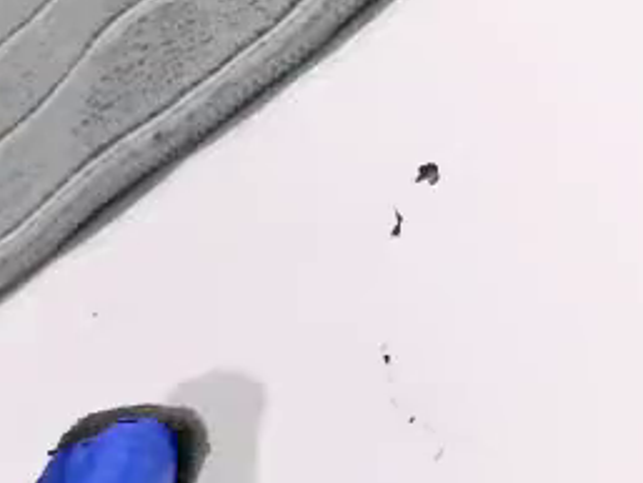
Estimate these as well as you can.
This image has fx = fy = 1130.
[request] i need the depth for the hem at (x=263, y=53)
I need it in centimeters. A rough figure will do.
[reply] 16 centimeters
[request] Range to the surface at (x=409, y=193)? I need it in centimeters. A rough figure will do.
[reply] 14 centimeters
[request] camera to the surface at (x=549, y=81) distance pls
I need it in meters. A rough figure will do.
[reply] 0.14 meters
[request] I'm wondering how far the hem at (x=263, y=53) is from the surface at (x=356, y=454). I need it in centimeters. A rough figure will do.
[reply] 6 centimeters
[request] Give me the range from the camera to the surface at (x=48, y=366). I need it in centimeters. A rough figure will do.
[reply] 17 centimeters
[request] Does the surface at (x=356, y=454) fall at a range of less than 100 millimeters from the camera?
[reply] No
